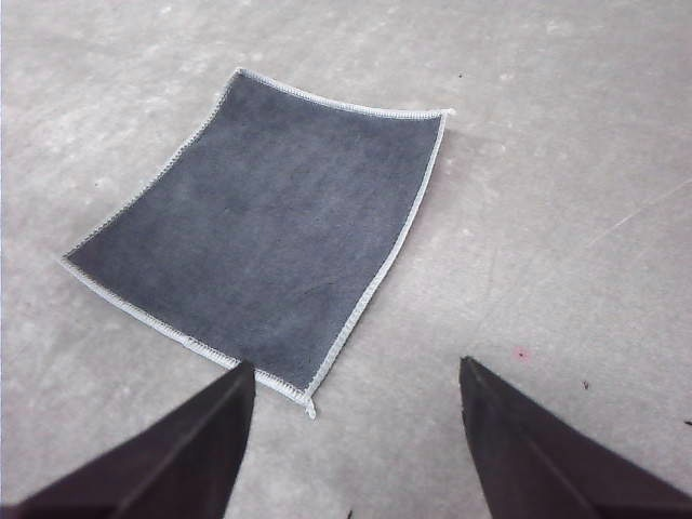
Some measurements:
200 millimetres: is the surface at (90, 252) farther than that from the camera?
(1) Yes
(2) No
1
Work out how far the surface at (162, 218) is from the camera's viewpoint.
(1) 68 millimetres
(2) 219 millimetres
(3) 122 millimetres
(4) 391 millimetres
4
distance camera the surface at (226, 344)
(1) 320 millimetres
(2) 583 millimetres
1
How far is the surface at (508, 320) from me, looking through this camera?
(1) 529 millimetres
(2) 307 millimetres
2
